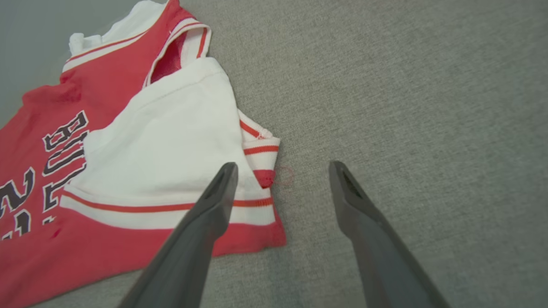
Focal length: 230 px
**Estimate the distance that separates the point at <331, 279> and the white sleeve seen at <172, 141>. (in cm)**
12.2 cm.

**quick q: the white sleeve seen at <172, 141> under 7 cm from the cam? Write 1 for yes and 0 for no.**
0

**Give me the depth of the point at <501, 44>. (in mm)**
116 mm.

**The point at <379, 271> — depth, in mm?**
63 mm.

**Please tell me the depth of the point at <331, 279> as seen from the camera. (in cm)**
10.9 cm.

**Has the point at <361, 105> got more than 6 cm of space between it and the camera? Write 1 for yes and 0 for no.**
1

